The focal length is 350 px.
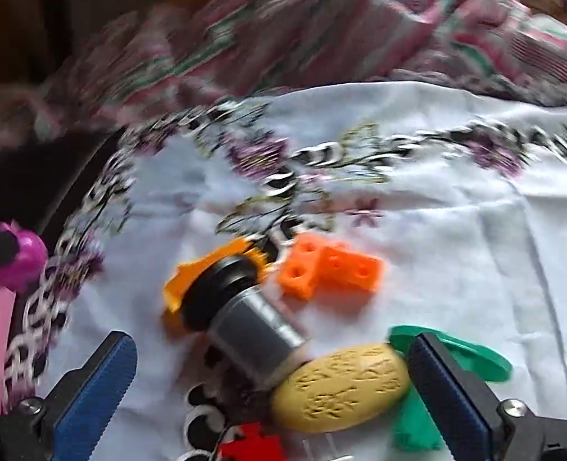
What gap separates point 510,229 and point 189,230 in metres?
0.256

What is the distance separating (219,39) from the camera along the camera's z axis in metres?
0.553

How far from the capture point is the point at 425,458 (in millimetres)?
144

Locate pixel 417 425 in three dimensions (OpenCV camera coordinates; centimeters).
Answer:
(6.3, 9.0, 13.3)

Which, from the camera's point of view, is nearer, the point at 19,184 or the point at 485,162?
the point at 485,162

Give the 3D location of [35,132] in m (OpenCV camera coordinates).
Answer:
(-0.461, -0.185, 0.503)

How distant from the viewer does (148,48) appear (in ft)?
1.840

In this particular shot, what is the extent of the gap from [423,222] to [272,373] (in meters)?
0.159

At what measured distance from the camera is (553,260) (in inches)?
7.90

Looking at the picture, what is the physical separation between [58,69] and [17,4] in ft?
2.097

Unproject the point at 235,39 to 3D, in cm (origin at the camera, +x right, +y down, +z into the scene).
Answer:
(-8.4, -34.4, 54.8)

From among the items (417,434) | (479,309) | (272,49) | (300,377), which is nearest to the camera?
(417,434)

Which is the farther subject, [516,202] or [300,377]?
[516,202]

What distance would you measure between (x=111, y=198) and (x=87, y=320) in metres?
0.137

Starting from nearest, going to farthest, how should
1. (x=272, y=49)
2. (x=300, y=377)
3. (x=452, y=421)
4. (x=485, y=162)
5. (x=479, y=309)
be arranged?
(x=452, y=421) → (x=300, y=377) → (x=479, y=309) → (x=485, y=162) → (x=272, y=49)

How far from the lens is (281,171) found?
30.4 centimetres

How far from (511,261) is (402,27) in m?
0.340

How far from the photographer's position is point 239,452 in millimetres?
150

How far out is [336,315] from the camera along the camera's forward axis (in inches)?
8.36

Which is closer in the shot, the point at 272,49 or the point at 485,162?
the point at 485,162

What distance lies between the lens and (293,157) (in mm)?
315

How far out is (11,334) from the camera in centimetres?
22.1

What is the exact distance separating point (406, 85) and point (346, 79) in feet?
0.386
